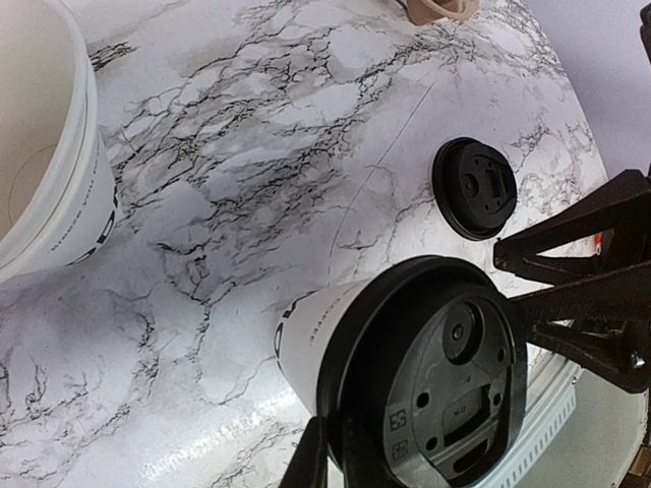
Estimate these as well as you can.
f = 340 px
Guess how far the spot at pixel x=227, y=148 is from the lens.
a. 13 cm
b. 20 cm
c. 29 cm
Answer: b.
distance from the spot at pixel x=227, y=148 to the spot at pixel x=217, y=354?
a. 36 cm
b. 21 cm
c. 62 cm
d. 12 cm
Answer: d.
closer one? the spot at pixel x=327, y=391 / the spot at pixel x=217, y=354
a. the spot at pixel x=217, y=354
b. the spot at pixel x=327, y=391
Answer: b.
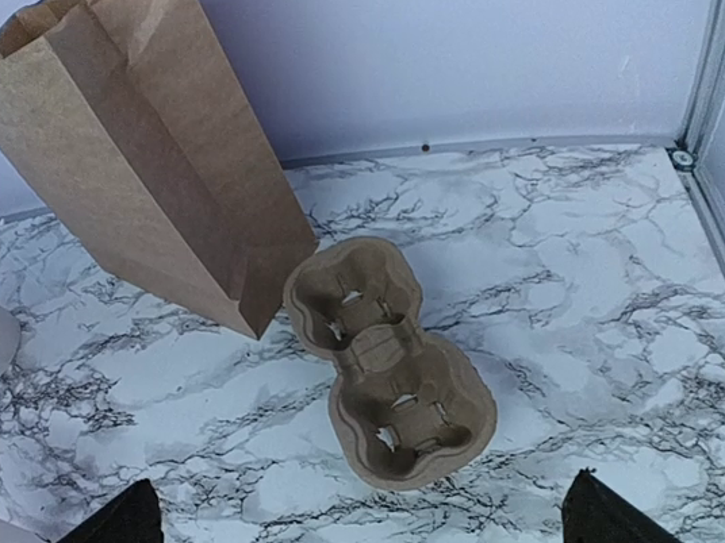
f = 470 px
Guess how far the spot at pixel x=126, y=531 is from the lens.
a. 65 cm
b. 32 cm
c. 15 cm
d. 8 cm
Answer: d.
distance from the spot at pixel x=58, y=520 to the spot at pixel x=421, y=264?
a. 178 cm
b. 21 cm
c. 43 cm
d. 88 cm
Answer: c.
closer one? the spot at pixel x=475, y=262 / the spot at pixel x=590, y=126
a. the spot at pixel x=590, y=126
b. the spot at pixel x=475, y=262
Answer: b.
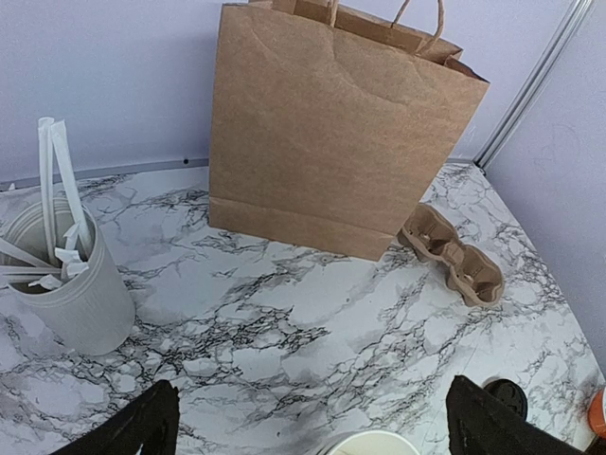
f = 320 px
Guess how far the spot at pixel x=74, y=27 is from the lens.
a. 54 cm
b. 29 cm
Answer: b.
distance from the spot at pixel x=44, y=307 to the spot at pixel x=74, y=27?
a. 25 cm
b. 53 cm
c. 37 cm
d. 18 cm
Answer: c.
closer one? the spot at pixel x=157, y=34 / the spot at pixel x=60, y=157
a. the spot at pixel x=157, y=34
b. the spot at pixel x=60, y=157
Answer: b.
